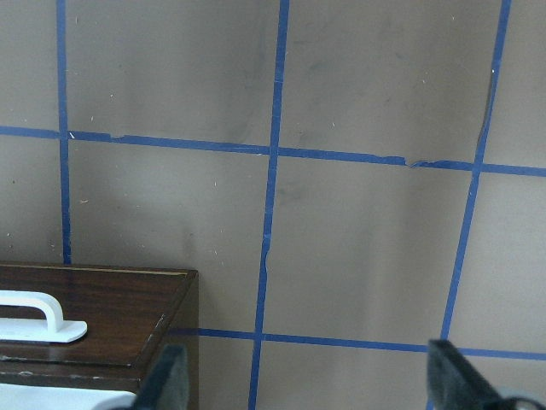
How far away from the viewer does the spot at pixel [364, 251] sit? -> 19.1 in.
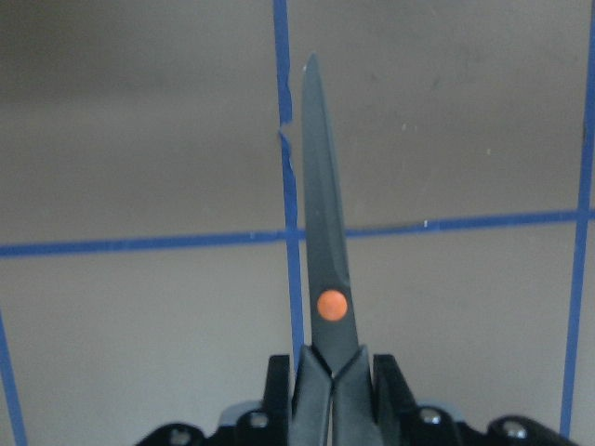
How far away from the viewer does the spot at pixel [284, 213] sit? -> 13.2 in.
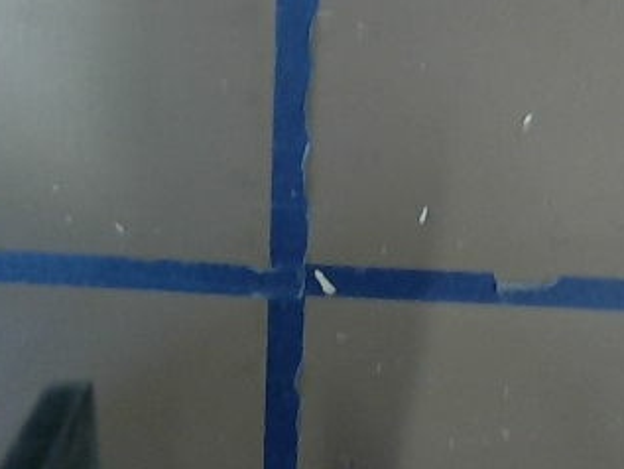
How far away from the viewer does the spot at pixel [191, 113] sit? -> 8.8 in.
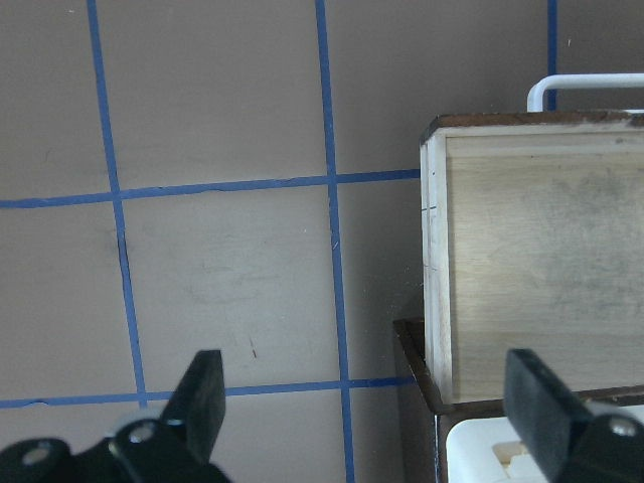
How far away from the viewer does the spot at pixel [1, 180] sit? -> 20.4 in.
